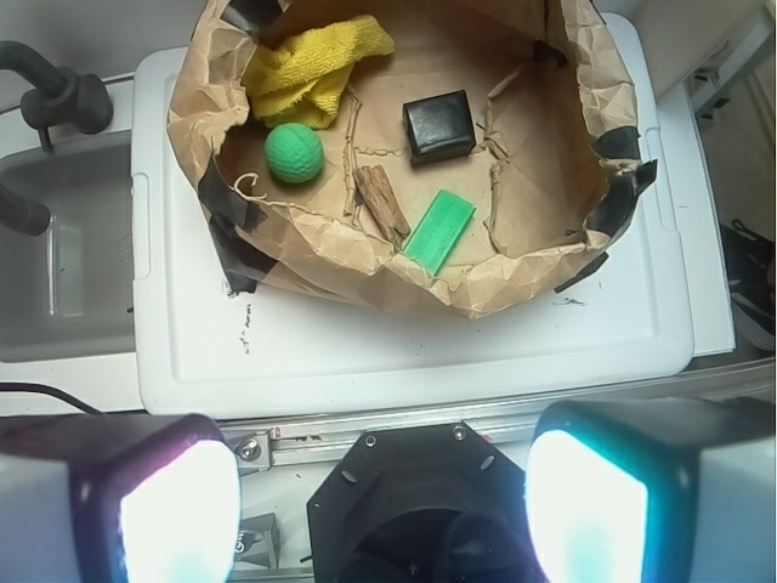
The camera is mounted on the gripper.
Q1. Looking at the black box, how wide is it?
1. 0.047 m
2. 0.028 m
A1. 1. 0.047 m

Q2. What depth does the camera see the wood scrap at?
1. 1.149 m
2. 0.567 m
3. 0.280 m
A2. 3. 0.280 m

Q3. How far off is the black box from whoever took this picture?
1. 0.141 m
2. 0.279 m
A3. 2. 0.279 m

